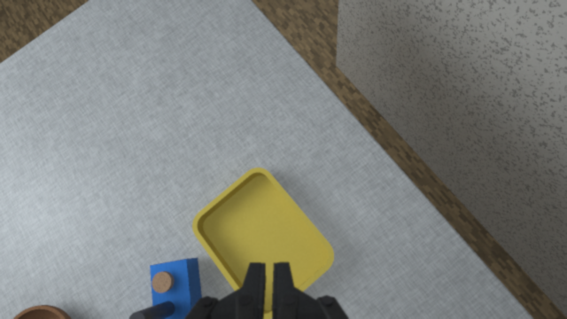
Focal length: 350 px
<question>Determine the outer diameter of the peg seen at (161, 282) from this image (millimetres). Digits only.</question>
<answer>22</answer>
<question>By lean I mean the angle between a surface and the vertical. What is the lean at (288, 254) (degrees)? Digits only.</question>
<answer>90</answer>
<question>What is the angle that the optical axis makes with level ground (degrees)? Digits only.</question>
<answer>74</answer>
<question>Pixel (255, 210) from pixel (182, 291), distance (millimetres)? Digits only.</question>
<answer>122</answer>
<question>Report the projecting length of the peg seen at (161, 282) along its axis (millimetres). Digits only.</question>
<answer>7</answer>
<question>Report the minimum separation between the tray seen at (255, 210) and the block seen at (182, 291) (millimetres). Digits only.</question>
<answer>19</answer>
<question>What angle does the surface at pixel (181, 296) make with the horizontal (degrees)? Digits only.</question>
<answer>0</answer>
